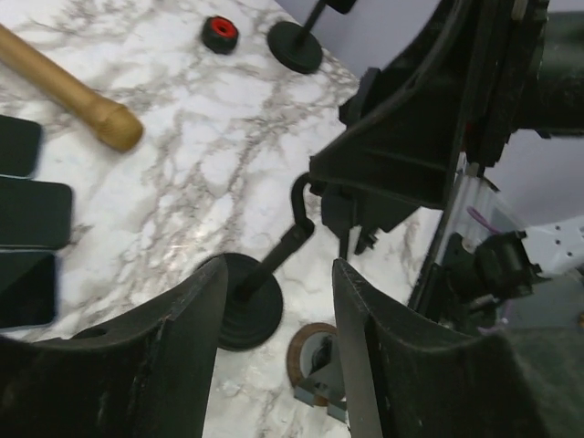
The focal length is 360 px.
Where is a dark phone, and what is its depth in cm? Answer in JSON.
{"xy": [27, 271], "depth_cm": 32.3}
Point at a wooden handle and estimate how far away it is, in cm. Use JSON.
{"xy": [114, 125], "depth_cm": 38.2}
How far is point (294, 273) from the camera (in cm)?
46.2
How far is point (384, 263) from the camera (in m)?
0.543
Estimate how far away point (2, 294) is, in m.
0.307
